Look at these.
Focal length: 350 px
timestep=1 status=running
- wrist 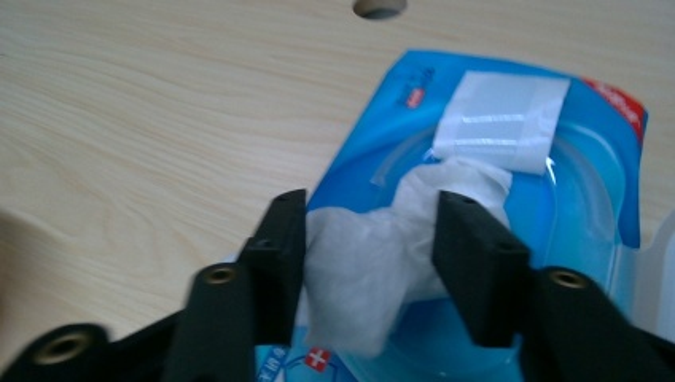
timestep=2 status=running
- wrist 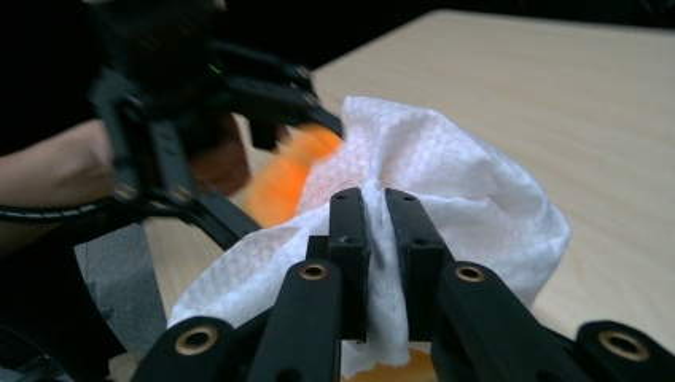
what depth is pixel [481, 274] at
roughly 6.6 cm
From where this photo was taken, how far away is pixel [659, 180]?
roughly 25.1 cm
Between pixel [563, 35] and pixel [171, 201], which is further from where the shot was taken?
pixel [563, 35]
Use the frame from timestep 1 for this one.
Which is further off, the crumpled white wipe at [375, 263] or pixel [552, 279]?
the crumpled white wipe at [375, 263]
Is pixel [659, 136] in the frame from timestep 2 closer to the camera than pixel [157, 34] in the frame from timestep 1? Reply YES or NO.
YES
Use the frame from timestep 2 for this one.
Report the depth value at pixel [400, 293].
roughly 7.8 cm
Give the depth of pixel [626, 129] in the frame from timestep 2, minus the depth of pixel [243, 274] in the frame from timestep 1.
23.2 cm
